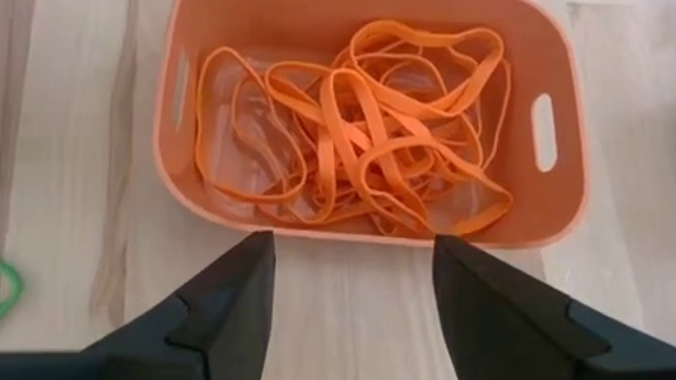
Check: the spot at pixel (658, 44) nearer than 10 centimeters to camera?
no
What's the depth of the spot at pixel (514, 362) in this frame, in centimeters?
7.6
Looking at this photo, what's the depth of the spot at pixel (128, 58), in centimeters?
21.9
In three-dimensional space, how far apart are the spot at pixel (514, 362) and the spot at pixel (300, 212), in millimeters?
142
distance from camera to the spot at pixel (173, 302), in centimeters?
7.0
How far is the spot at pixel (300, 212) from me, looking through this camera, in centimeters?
21.0
